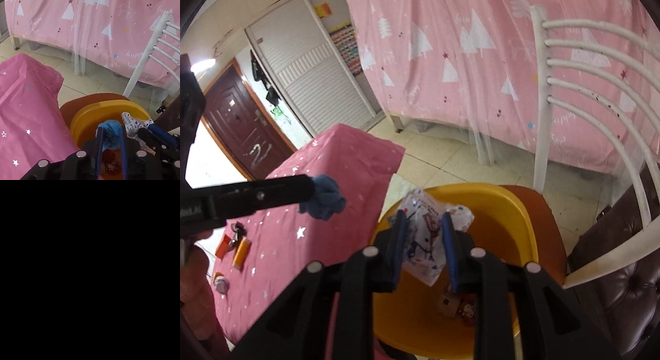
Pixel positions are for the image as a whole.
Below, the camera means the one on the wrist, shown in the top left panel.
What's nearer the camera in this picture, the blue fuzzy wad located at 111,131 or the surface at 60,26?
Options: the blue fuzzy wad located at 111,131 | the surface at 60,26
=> the blue fuzzy wad located at 111,131
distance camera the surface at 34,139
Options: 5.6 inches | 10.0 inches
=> 5.6 inches
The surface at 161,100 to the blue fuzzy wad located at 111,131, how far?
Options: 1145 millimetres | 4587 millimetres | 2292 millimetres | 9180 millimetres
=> 1145 millimetres
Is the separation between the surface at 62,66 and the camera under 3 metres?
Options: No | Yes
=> Yes
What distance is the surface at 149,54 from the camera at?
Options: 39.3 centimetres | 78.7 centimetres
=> 39.3 centimetres
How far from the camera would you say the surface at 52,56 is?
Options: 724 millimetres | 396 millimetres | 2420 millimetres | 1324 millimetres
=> 1324 millimetres
